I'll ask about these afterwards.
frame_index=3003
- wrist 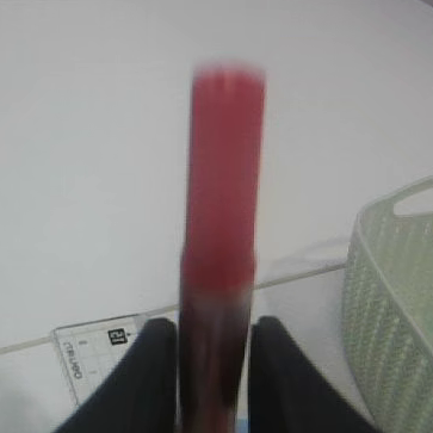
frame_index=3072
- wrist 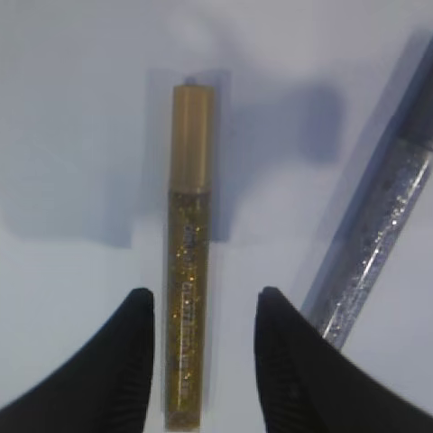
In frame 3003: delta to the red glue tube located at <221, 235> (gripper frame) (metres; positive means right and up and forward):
(0.001, 0.032, -0.010)
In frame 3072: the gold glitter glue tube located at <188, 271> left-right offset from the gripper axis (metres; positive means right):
-0.005
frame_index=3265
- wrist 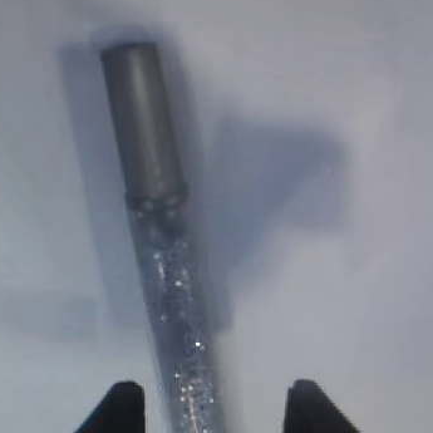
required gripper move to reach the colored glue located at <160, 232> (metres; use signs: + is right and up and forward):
(-0.012, 0.030, 0.028)
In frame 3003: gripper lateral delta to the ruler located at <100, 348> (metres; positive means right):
-0.063
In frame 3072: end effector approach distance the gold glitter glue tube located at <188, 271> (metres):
0.027
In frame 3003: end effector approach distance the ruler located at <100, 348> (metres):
0.188
